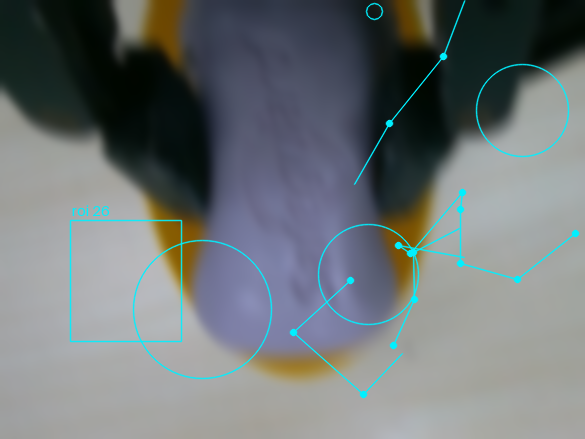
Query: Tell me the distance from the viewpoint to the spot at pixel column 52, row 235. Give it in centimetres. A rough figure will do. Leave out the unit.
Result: 18
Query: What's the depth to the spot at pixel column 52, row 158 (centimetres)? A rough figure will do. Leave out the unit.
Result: 17
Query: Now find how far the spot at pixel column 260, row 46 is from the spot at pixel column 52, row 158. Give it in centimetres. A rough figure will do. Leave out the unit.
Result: 13
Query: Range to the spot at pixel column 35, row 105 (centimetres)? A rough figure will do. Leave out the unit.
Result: 7
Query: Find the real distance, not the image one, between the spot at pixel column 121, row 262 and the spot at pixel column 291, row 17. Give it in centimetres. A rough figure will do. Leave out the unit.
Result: 14
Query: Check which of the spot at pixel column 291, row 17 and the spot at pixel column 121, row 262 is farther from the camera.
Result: spot at pixel column 121, row 262
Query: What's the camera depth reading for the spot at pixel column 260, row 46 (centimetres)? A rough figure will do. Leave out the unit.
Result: 8
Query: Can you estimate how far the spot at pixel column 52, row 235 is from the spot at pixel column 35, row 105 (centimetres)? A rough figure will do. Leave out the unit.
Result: 13
